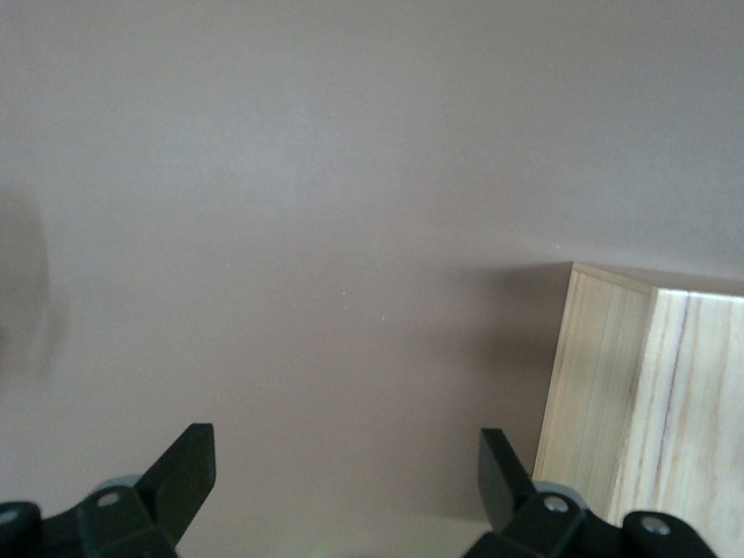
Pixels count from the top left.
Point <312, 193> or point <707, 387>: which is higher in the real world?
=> Point <707, 387>.
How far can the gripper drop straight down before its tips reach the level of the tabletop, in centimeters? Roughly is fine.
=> 48 centimeters.
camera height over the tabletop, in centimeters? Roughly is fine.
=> 63 centimeters.
